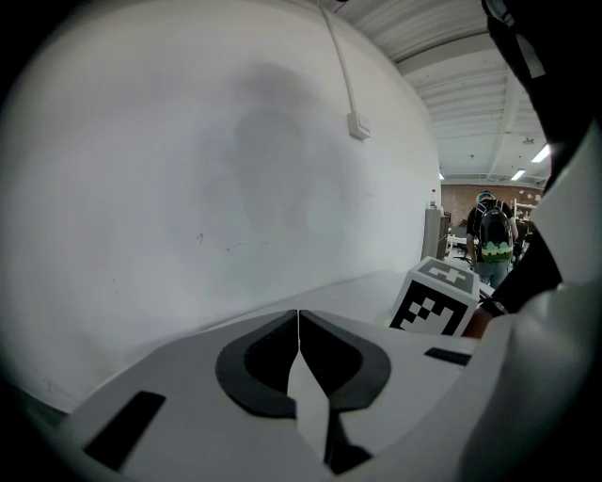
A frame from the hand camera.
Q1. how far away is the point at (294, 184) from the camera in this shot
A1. 36.5cm

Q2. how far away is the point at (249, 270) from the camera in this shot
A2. 34.3cm

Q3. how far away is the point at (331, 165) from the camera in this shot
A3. 41.2cm

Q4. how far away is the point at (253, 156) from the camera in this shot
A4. 30.0cm

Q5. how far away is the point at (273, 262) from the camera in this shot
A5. 37.1cm

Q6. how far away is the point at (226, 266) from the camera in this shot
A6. 31.3cm

